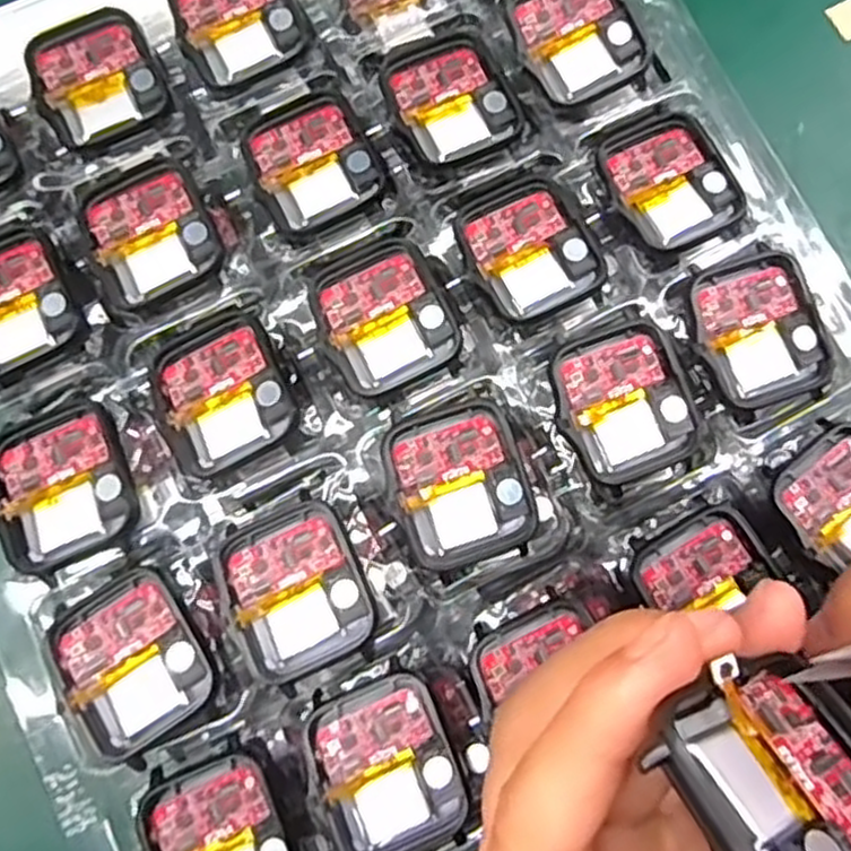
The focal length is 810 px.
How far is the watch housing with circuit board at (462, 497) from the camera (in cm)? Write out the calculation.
Endpoints: (435, 417), (486, 559)
True size ≈ 4.3 cm
Size in the image = √((486 - 435)² + (559 - 417)²) = 151 px
Distance = focal length · true size / size in the image = 810 · 4.3 / 151 = 23.1 cm
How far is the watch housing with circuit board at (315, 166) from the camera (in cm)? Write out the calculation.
Endpoints: (282, 109), (339, 223)
True size ≈ 4.0 cm
Size in the image = √((339 - 282)² + (223 - 109)²) = 127 px
Distance = focal length · true size / size in the image = 810 · 4.0 / 127 = 25.5 cm
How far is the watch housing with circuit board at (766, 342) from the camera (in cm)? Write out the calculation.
Endpoints: (736, 265), (787, 399)
True size ≈ 4.3 cm
Size in the image = √((787 - 736)² + (399 - 265)²) = 143 px
Distance = focal length · true size / size in the image = 810 · 4.3 / 143 = 24.4 cm
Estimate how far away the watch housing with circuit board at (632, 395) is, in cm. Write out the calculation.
Endpoints: (583, 343), (641, 478)
True size ≈ 4.3 cm
Size in the image = √((641 - 583)² + (478 - 343)²) = 147 px
Distance = focal length · true size / size in the image = 810 · 4.3 / 147 = 23.7 cm
